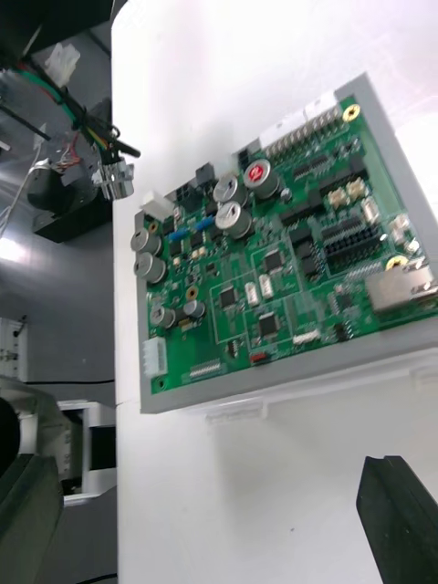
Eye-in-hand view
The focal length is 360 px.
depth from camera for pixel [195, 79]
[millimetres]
Roughly 586 mm.
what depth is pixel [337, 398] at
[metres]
Roughly 0.316 m.
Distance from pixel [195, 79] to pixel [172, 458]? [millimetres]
Roughly 568 mm.
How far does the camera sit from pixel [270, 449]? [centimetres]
Roughly 33.6 cm.
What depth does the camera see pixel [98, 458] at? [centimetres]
Roughly 73.9 cm.
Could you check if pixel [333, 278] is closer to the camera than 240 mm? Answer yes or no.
Yes.
